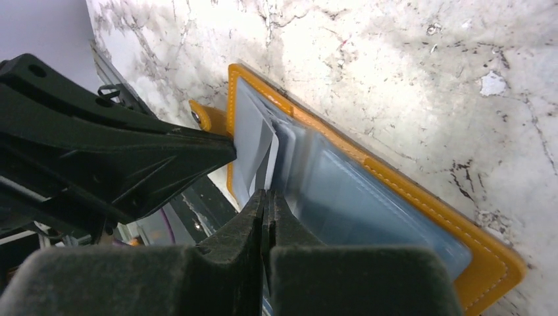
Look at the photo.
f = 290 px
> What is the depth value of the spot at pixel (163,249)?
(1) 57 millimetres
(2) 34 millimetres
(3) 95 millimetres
2
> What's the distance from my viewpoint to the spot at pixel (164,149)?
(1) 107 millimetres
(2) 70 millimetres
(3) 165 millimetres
3
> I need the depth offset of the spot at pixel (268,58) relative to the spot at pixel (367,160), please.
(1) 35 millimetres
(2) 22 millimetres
1
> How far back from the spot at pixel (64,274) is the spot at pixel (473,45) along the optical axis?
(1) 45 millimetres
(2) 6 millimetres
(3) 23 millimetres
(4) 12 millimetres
1
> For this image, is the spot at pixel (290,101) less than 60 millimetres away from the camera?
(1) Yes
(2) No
2
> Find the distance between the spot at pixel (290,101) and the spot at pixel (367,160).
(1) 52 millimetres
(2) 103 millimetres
1
